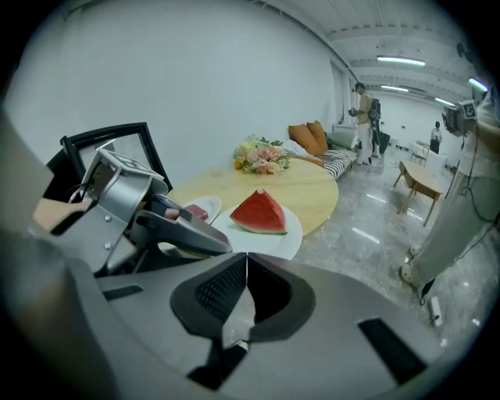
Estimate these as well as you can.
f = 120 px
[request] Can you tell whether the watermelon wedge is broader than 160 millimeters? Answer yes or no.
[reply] no
